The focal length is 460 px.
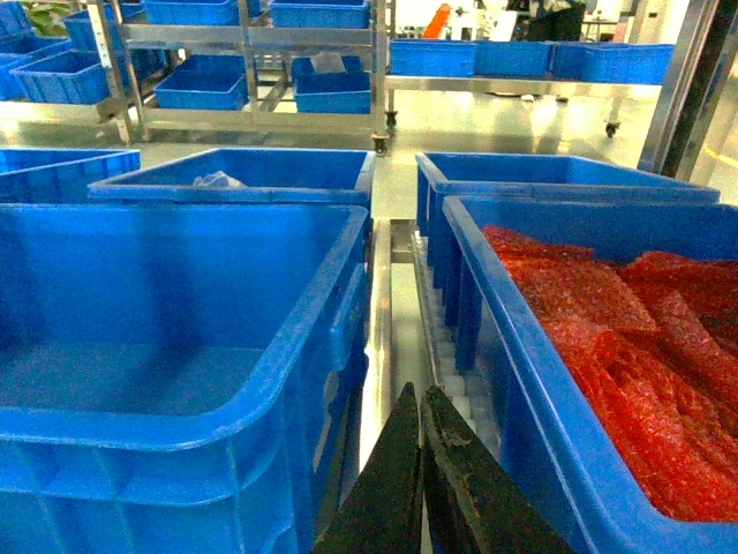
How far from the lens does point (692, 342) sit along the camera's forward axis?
15.14 inches

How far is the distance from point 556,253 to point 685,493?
13.53 inches

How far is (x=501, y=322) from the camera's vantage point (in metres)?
0.261

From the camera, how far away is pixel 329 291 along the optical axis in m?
0.267

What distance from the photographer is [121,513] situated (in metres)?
0.158

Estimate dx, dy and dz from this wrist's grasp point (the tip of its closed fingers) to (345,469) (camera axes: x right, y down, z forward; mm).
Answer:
(-36, 127, 277)

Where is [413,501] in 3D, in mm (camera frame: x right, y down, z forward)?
(5, 32, 69)

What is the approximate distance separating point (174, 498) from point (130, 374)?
369 mm

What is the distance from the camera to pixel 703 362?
0.363 m

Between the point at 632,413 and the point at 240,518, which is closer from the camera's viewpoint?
the point at 240,518

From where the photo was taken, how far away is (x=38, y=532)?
17.3 cm

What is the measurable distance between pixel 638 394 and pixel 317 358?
19.2 centimetres

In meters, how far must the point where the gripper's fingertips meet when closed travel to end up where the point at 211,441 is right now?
0.076

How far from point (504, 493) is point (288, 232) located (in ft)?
1.316

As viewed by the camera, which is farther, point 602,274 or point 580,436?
point 602,274

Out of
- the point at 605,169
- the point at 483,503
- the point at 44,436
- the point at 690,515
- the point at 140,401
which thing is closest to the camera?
the point at 483,503

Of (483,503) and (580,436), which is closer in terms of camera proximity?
(483,503)

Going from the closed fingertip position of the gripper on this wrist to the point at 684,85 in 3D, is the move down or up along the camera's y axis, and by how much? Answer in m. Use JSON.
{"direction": "up", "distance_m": 0.340}

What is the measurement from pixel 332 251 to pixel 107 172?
79.9 centimetres

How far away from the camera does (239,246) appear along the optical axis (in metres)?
0.455

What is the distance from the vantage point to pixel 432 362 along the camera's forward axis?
51.0cm

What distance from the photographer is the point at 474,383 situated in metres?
0.456

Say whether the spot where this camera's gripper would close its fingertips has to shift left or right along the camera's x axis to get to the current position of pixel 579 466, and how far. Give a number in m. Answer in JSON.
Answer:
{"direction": "right", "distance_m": 0.058}

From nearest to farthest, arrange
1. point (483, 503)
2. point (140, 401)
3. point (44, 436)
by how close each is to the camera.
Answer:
point (483, 503), point (44, 436), point (140, 401)

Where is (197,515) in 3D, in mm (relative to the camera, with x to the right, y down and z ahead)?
(-64, 81, 164)

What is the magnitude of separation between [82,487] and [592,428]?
17.8cm

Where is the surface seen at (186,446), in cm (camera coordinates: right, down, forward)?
(-5.7, 4.8, 13.9)
